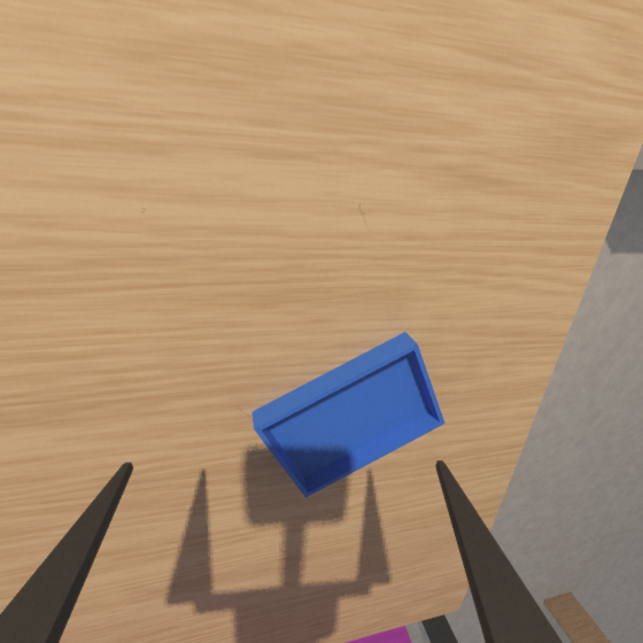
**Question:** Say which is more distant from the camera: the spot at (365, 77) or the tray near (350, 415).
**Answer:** the tray near (350, 415)

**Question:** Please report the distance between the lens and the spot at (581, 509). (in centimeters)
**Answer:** around 213.0cm

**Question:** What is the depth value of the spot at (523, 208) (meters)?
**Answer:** around 0.204m

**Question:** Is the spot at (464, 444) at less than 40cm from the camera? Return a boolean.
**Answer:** true

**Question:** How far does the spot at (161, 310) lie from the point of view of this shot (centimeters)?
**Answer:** around 17.8cm

